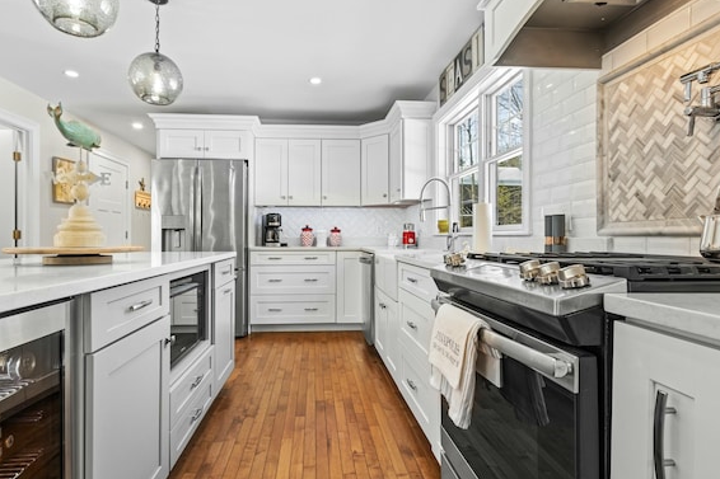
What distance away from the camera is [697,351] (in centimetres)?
56

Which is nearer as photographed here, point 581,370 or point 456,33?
point 581,370

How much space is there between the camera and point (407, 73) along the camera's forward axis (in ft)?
12.5

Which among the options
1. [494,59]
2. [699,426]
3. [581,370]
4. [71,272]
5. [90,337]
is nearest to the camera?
[699,426]

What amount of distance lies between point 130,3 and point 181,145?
1.92 meters

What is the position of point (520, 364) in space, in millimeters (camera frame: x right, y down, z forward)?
(355, 276, 915)

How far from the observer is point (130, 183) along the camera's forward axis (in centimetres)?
666

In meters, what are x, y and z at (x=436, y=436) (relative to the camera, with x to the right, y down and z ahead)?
(0.32, 0.83, 1.72)

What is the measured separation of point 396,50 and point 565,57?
2.04 meters

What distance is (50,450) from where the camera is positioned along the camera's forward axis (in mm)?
906

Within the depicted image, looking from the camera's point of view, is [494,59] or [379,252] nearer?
[494,59]

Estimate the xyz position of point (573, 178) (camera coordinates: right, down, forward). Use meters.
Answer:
(0.92, -0.26, 1.81)

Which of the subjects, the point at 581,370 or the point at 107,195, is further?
the point at 107,195

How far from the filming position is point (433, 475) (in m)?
1.76

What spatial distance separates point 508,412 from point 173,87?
237 cm

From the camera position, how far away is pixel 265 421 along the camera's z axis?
226cm

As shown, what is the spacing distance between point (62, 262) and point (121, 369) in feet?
1.98

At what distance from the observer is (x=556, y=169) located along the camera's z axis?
194 cm

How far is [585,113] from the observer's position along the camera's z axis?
67.7 inches

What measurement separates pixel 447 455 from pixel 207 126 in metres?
4.14

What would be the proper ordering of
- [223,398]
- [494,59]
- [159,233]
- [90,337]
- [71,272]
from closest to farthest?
[90,337] < [71,272] < [494,59] < [223,398] < [159,233]

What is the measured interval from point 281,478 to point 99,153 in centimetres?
562

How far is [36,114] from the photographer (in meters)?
4.38
